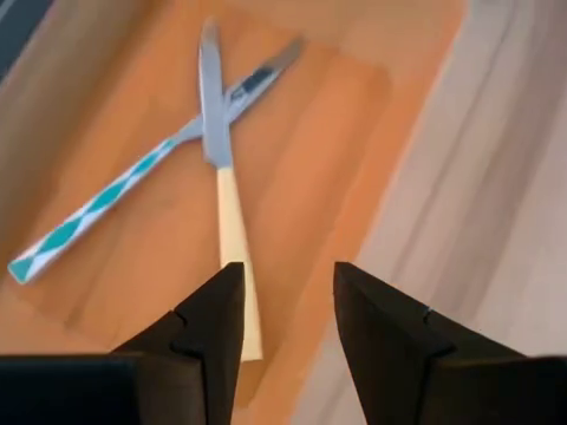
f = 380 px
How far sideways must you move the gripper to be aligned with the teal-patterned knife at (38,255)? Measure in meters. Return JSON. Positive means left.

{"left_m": 0.136}

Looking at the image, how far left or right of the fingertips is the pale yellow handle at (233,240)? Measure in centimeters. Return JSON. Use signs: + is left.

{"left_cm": 2.3}

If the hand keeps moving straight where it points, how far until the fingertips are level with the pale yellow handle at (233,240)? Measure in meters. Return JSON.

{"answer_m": 0.106}

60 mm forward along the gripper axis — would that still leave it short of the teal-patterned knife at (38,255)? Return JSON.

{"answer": true}

